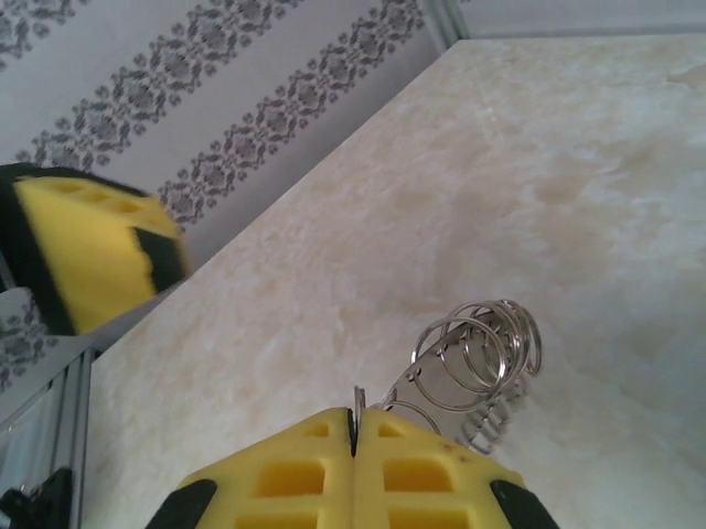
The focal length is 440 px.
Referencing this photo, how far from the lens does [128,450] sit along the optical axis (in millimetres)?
425

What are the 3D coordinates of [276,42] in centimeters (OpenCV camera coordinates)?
(-10.4, -30.8, 58.5)

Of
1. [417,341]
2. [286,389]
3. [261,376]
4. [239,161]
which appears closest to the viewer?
[417,341]

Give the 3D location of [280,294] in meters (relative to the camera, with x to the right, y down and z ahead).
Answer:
(-0.077, 0.027, 0.459)

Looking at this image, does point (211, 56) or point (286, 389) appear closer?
point (286, 389)

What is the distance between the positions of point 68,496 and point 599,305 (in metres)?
0.500

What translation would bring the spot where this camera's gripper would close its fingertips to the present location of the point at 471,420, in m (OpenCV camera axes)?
(0.050, 0.030, 0.094)

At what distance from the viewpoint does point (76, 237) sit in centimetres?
14.0

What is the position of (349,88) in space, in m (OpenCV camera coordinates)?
(-0.006, -0.273, 0.655)

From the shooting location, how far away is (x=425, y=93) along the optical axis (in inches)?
23.18

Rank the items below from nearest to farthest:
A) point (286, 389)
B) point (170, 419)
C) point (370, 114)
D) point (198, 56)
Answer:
point (286, 389), point (170, 419), point (198, 56), point (370, 114)

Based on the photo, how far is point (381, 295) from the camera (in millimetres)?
379

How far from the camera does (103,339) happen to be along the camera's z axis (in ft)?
2.084

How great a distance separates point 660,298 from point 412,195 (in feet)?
0.817

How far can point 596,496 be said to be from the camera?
8.18 inches

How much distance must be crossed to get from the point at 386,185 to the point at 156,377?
33.7 centimetres

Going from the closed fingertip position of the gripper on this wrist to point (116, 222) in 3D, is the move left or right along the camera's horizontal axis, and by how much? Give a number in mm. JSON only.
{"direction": "left", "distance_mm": 74}

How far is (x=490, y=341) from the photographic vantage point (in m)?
0.195

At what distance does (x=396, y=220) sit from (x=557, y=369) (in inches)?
8.82

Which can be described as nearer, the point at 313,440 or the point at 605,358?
the point at 313,440

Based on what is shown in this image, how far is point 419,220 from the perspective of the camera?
1.365 ft

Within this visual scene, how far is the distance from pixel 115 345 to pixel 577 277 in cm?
57.2

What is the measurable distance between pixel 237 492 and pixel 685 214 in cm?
32.3

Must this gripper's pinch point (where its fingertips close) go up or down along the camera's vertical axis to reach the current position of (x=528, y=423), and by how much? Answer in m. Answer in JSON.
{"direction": "down", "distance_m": 0.053}

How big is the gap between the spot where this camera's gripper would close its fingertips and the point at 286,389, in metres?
0.286

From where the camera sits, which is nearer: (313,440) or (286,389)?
(313,440)

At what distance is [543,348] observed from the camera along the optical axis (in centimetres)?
26.8
